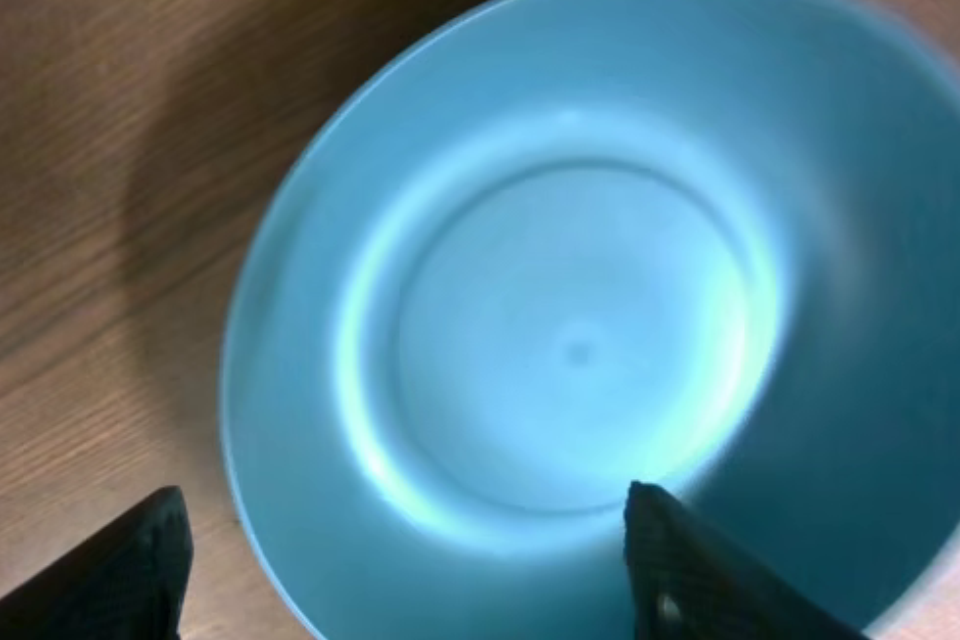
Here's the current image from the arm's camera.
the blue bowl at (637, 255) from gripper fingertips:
0.13 meters.
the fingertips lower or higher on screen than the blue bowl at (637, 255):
Lower.
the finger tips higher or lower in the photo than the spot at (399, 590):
Higher.
